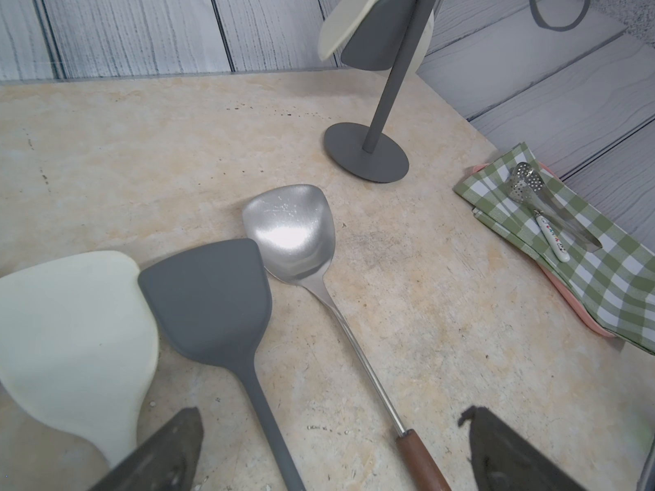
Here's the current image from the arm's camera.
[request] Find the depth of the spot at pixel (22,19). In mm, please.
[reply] 316
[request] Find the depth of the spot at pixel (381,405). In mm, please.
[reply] 237
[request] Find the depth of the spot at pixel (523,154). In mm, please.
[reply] 515
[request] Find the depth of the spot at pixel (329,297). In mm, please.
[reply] 278
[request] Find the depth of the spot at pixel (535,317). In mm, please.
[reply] 347
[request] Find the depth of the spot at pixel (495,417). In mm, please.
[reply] 85
